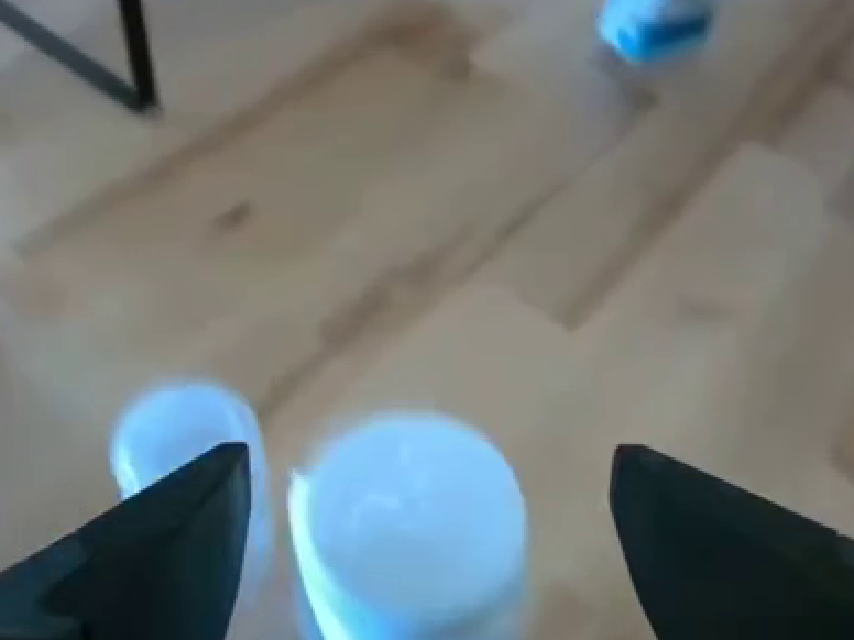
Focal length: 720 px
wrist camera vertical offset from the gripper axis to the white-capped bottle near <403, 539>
1.6 cm down
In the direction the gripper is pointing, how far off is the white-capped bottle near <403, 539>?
0.6 cm
